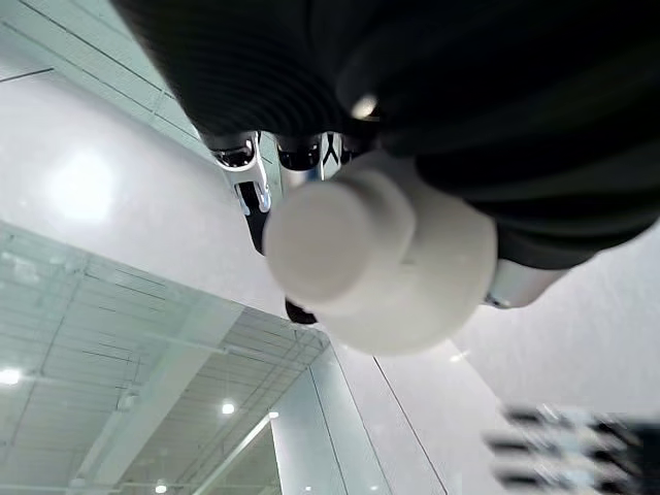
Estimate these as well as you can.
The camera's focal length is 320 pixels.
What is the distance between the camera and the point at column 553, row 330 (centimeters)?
83.9
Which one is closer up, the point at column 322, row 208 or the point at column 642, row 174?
point at column 642, row 174
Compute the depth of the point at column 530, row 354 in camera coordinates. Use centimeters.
87.6
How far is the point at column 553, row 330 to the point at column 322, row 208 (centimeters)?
96.2
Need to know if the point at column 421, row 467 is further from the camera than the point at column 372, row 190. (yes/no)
Yes
